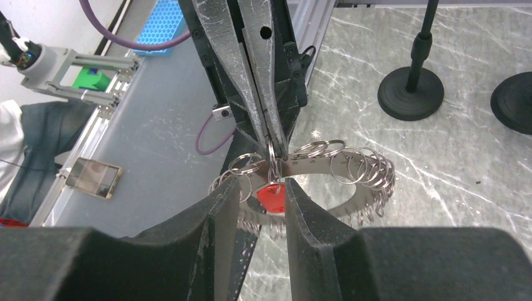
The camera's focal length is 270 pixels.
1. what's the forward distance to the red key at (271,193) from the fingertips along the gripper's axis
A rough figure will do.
Around 1 cm forward.
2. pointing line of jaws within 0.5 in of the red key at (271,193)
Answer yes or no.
No.
